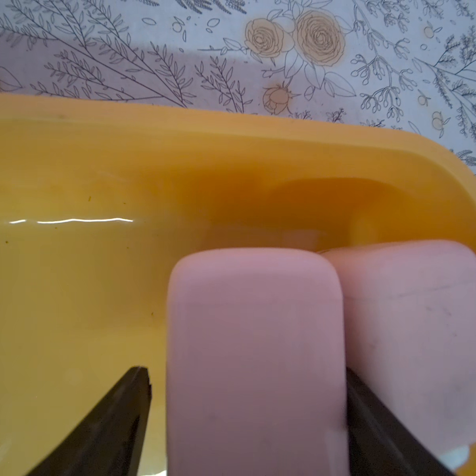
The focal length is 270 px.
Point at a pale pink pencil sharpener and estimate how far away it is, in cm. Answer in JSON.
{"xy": [254, 342], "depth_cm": 7.5}
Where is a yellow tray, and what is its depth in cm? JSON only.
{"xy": [8, 316], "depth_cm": 13.0}
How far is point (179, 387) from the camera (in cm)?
7.0
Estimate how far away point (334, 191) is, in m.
0.138
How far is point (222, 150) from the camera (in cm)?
9.9
